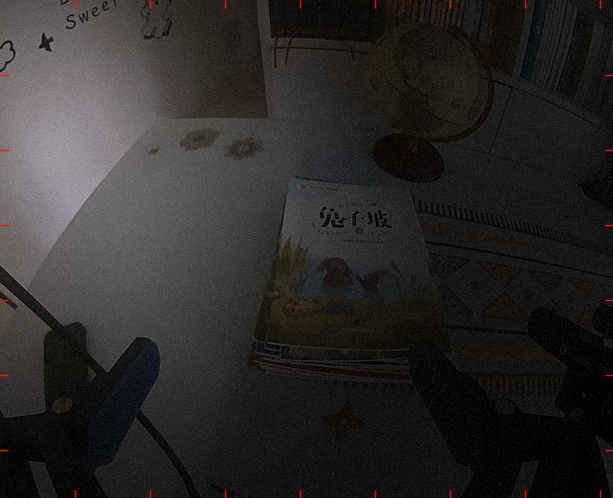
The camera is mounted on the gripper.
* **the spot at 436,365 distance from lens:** 0.092 meters.
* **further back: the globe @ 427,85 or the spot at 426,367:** The globe @ 427,85.
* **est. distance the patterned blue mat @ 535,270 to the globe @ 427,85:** 0.322 meters.
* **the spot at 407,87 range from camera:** 0.355 meters.
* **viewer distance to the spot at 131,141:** 1.576 meters.
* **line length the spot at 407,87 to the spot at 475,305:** 0.299 meters.
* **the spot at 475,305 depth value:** 0.356 meters.
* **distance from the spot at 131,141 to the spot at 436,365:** 1.981 meters.
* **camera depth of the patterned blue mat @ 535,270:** 0.388 meters.
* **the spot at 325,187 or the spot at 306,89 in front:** The spot at 325,187.
